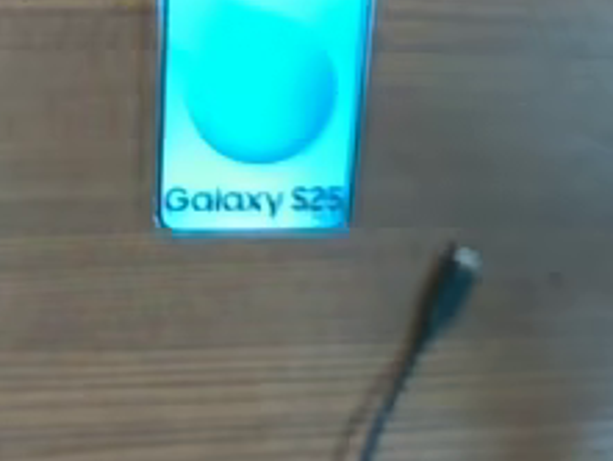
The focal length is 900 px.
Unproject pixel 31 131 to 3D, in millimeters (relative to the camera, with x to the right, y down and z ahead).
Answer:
(-93, -33, 294)

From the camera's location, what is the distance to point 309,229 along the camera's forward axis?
330 mm

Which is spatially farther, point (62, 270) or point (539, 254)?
point (539, 254)

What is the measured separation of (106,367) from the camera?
0.33m

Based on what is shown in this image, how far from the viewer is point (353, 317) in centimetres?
35.2

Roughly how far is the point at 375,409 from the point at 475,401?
0.04m

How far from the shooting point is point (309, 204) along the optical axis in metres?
0.32

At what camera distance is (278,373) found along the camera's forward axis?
0.35m

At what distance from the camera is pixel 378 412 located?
369mm

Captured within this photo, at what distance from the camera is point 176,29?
292mm

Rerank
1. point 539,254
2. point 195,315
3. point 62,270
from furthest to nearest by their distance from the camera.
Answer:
point 539,254
point 195,315
point 62,270

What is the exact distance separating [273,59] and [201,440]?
14.9 cm

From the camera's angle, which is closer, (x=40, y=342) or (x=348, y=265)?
(x=40, y=342)

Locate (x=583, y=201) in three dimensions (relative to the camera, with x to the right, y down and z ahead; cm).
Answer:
(10.5, -1.2, 36.5)

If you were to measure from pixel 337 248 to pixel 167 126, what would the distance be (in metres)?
0.08

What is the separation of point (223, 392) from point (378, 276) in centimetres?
7.4

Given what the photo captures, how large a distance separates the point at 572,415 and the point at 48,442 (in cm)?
21.6

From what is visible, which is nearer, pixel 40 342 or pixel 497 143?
pixel 40 342

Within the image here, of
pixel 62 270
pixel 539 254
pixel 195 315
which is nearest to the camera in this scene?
pixel 62 270

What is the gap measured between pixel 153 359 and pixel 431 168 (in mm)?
125

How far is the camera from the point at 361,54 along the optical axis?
0.31m

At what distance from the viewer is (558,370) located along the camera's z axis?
0.39 m

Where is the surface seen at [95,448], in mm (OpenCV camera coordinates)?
(-81, 83, 338)
